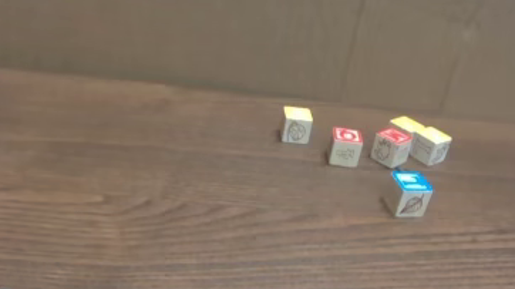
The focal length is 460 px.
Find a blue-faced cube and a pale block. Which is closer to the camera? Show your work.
Blue-faced cube: at (409, 195), depth ~ 40.8 cm
Pale block: at (346, 148), depth ~ 47.4 cm
Depths: 40.8 < 47.4
Closer to the camera: blue-faced cube
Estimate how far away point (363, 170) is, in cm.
48.5
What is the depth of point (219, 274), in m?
0.331
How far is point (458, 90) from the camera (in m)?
0.634
